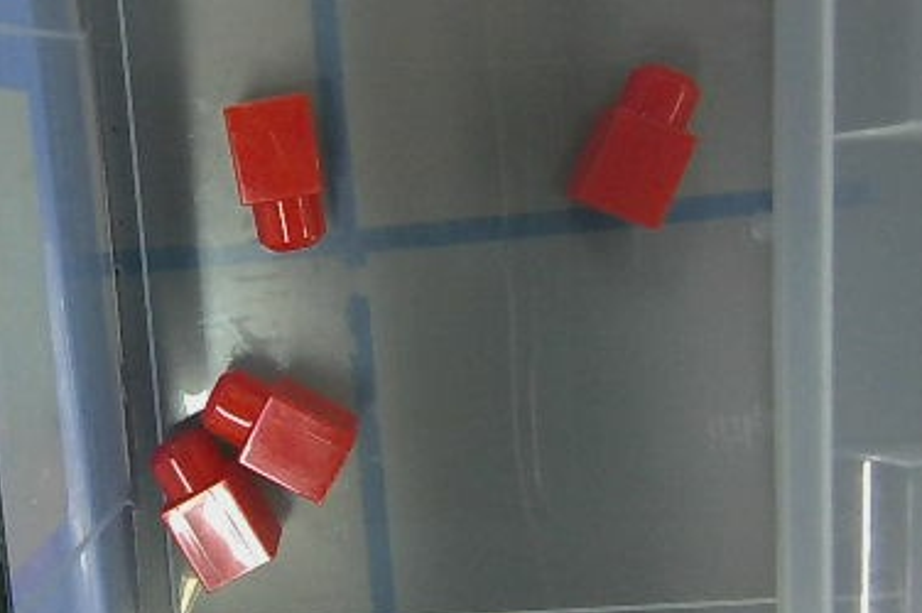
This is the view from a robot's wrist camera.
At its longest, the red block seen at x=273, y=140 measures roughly 55 millimetres.
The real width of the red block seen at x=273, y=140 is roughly 30 millimetres.
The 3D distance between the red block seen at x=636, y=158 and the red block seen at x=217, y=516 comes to 202 millimetres.
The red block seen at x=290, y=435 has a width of 39 millimetres.
